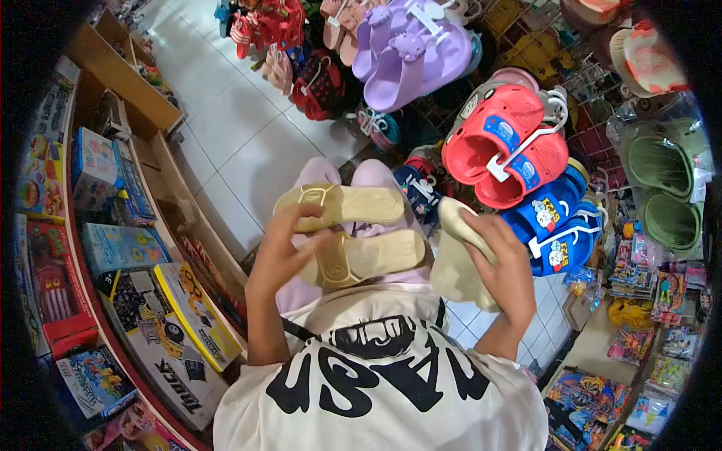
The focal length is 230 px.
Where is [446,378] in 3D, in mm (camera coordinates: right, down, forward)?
(82, 151, 194)

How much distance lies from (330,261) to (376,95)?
310 mm

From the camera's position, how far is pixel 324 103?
26.64 inches

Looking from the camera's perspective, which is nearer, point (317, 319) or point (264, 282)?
point (264, 282)

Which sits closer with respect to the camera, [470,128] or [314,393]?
[314,393]

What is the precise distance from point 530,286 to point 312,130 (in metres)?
1.004

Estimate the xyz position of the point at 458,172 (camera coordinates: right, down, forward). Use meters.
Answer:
(0.139, -0.092, 0.326)

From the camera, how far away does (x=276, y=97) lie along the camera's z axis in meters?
0.921

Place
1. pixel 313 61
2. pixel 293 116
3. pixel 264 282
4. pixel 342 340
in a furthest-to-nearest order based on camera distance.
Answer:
pixel 293 116
pixel 313 61
pixel 342 340
pixel 264 282

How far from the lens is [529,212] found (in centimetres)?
32.1

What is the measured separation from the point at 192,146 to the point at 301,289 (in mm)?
1075

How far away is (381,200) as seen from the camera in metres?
0.434

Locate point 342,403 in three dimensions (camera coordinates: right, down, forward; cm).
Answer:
(-2.3, 15.9, 17.1)

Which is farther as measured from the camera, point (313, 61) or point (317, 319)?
point (313, 61)

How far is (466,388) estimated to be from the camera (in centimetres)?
18.0

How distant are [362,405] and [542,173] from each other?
37.6 centimetres

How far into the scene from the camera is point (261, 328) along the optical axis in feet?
0.890

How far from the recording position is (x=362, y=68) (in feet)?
1.230

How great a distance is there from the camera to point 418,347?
0.247m

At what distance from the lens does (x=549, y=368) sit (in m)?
1.113

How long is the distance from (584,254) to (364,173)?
1.633 feet

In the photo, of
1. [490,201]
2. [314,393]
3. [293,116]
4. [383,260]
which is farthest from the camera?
[293,116]

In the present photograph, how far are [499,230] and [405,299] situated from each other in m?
0.228
